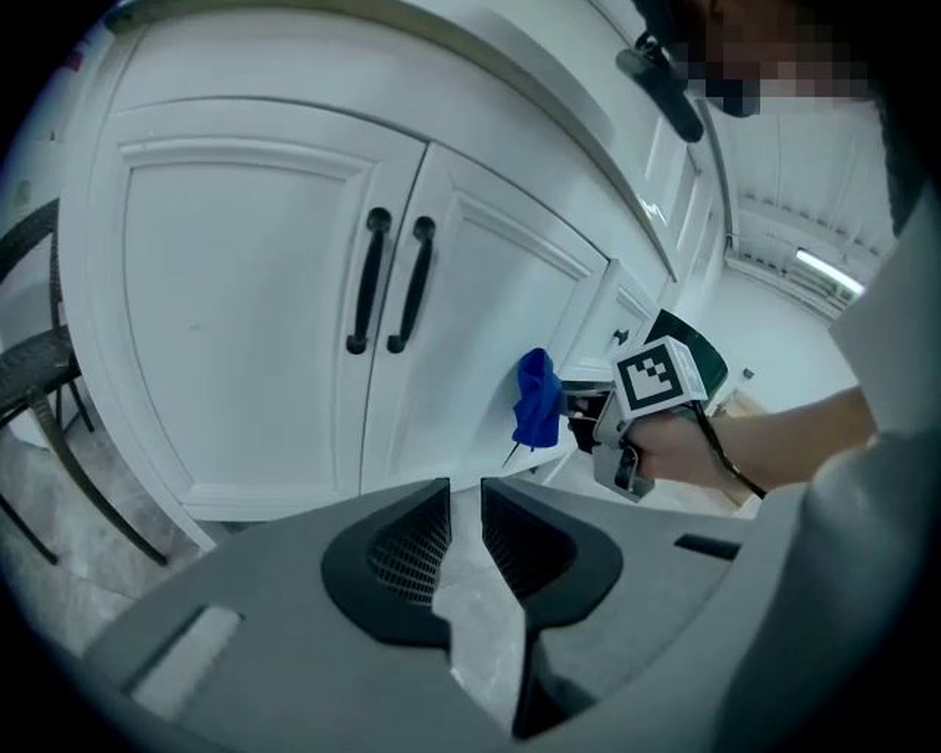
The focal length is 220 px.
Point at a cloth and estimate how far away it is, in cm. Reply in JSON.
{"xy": [537, 396], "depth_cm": 29.3}
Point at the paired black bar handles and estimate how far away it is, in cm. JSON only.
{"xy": [369, 283], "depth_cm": 15.1}
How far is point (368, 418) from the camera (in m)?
0.238
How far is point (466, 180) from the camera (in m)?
0.155
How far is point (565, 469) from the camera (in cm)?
78.7
